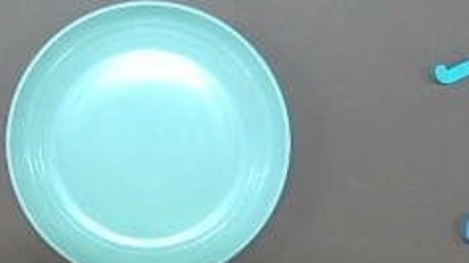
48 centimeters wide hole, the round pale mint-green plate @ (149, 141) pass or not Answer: Yep.
